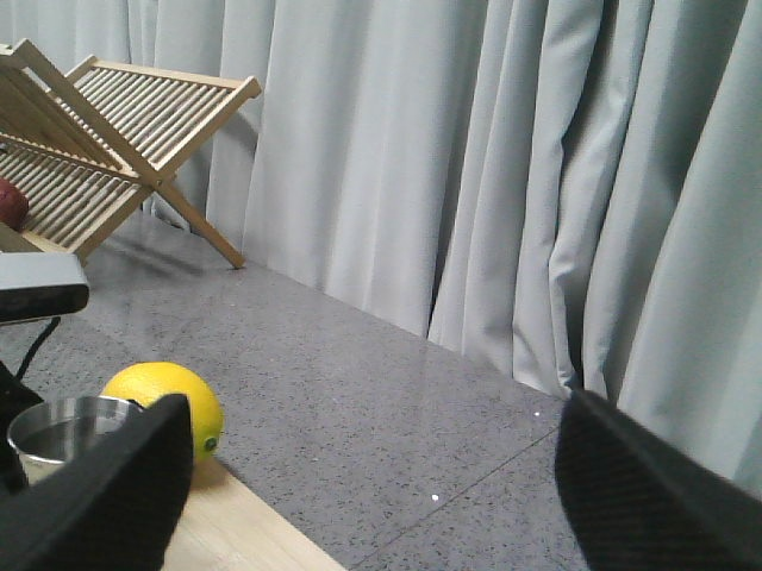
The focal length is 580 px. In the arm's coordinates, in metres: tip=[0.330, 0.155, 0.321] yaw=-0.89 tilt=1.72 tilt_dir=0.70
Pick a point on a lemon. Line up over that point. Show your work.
Lemon: at (144, 383)
Spot straight below the gripper: below the picture
Offset right in the picture ≈ -0.134 m
Offset up in the picture ≈ 0.231 m
Picture right, in the arm's axes = (cos(yaw), sin(yaw)) = (cos(-0.89), sin(-0.89)) = (0.629, -0.777)
Picture up, in the arm's axes = (-sin(yaw), cos(yaw)) = (0.777, 0.629)
Move = offset right · picture right + offset up · picture up = -0.134 · (0.629, -0.777) + 0.231 · (0.777, 0.629) = (0.095, 0.249) m
Target = tip + move = (0.330, 0.155) + (0.095, 0.249) = (0.425, 0.404) m
Length of the move = √(0.095² + 0.249²) = 0.267 m
Lined up before moving (within 0.02 m)? 0.267 ≥ 0.02, so no
